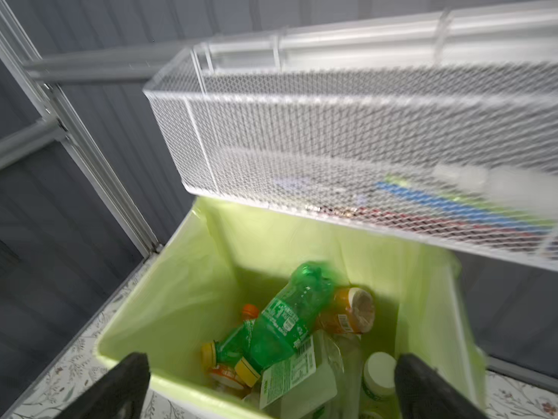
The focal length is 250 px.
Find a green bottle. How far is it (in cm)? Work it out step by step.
Location: (283, 323)
Endpoints: (264, 309), (305, 339)
Apparent size = √((305 - 264)² + (339 - 309)²) = 51 px
Physical size ≈ 6.1 cm
Distance from the camera = focal length · physical size / apparent size = 250 · 6.1 / 51 = 29.9 cm
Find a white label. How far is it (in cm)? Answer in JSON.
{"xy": [289, 372], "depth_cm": 29.1}
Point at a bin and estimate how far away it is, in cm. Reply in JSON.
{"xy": [233, 253], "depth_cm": 40.0}
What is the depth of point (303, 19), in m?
0.25
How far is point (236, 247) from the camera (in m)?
0.39
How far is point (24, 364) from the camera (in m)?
0.57
